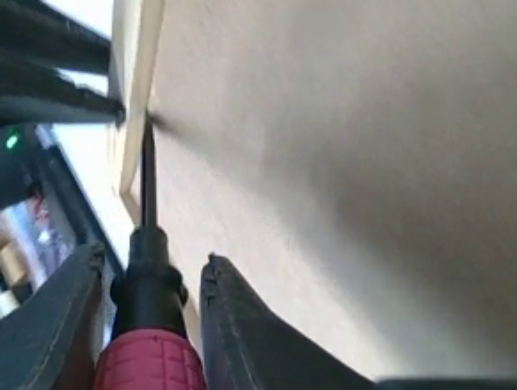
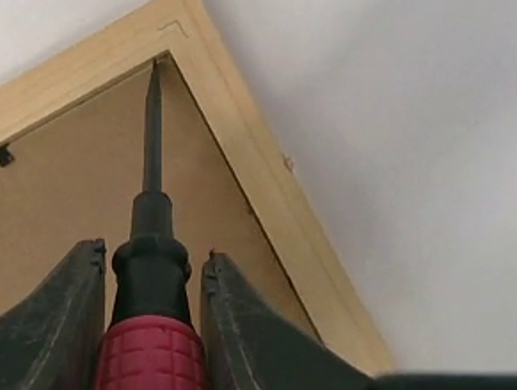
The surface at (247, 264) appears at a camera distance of 0.213 metres.
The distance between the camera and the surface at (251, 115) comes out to 0.209 metres.
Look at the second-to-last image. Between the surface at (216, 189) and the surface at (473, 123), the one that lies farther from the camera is the surface at (216, 189).
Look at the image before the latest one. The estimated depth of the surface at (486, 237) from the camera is 0.102 metres.
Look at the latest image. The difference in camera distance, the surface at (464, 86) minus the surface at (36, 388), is 0.142 metres.
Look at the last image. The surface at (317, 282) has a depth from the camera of 0.211 metres.
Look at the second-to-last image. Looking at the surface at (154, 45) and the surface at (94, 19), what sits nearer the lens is the surface at (154, 45).
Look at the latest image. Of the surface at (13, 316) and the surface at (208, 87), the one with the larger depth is the surface at (208, 87).
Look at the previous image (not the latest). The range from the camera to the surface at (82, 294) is 0.111 metres.
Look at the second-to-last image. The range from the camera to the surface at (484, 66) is 0.090 metres.
